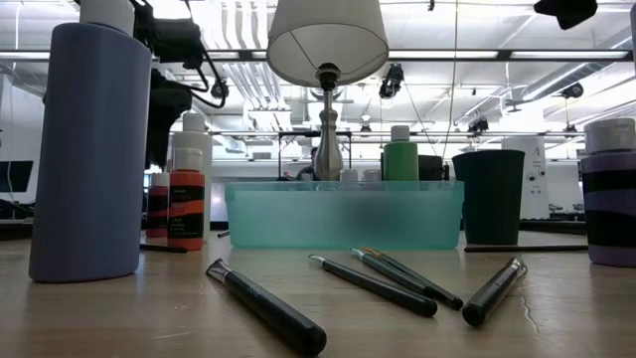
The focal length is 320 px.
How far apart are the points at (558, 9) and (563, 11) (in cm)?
0.7
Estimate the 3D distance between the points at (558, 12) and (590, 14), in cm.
6.0
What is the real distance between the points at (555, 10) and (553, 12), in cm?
0.3
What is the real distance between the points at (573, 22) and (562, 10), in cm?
4.5
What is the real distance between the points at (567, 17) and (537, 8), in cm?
5.6
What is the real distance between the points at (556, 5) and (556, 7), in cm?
0.3
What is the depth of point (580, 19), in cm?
44.0
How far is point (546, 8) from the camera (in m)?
0.413
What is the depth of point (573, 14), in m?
0.423
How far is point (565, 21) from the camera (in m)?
0.467
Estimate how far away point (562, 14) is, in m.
0.421
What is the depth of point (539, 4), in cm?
41.3
